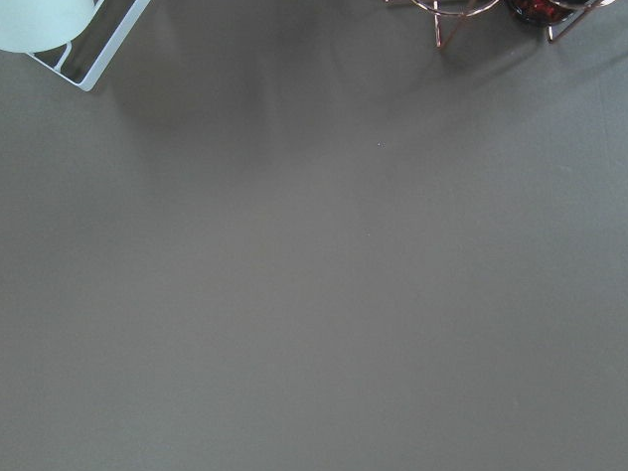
depth of pixel (x=21, y=381)	38 centimeters
pixel (x=421, y=189) depth (from camera)	37 centimeters
depth reading for pixel (x=424, y=257)	37 centimeters
pixel (x=117, y=205) range from camera	38 centimeters
pixel (x=237, y=395) distance from lens	37 centimeters
pixel (x=414, y=264) camera distance	37 centimeters
